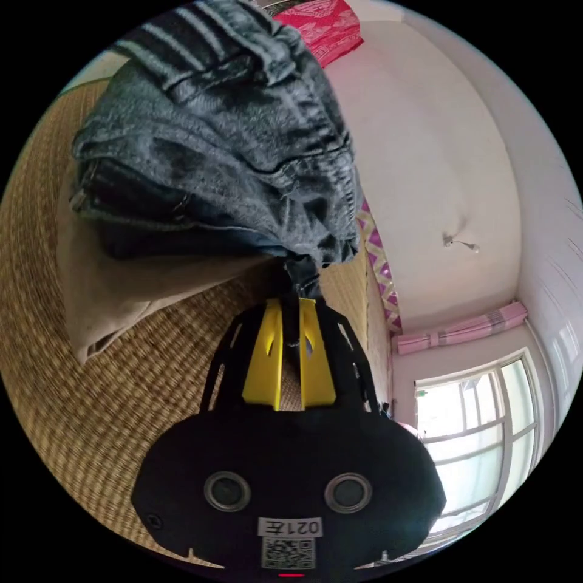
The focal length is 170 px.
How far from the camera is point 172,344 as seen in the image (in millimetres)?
103

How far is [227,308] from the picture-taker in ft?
0.498

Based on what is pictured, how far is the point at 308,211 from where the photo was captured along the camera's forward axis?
15.0 centimetres

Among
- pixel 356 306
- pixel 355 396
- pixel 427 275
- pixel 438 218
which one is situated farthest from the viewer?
pixel 427 275

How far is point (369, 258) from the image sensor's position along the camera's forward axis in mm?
1553

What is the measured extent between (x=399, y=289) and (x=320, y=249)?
1885mm

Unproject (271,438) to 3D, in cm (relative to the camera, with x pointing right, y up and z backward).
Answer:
(-0.7, -4.4, -4.2)

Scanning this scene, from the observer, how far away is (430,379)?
55.07 inches

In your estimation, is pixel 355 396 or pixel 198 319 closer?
pixel 355 396

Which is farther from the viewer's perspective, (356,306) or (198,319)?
(356,306)

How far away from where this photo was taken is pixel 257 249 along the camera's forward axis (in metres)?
0.164

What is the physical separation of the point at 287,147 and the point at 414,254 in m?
1.852

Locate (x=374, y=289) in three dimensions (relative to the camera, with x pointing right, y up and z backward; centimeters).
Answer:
(65.2, 5.1, -129.8)

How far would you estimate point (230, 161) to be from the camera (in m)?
0.060

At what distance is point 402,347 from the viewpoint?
179.3 cm

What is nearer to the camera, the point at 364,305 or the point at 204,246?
the point at 204,246

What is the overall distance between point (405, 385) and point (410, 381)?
77mm

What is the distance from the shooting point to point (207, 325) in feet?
0.431

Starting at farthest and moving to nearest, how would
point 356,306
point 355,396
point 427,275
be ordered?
point 427,275
point 356,306
point 355,396

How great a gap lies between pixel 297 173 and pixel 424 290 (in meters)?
2.116

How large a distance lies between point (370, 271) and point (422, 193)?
86.7cm

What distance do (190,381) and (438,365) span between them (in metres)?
2.311

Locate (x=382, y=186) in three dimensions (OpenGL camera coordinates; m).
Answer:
(0.752, 0.922, -1.170)
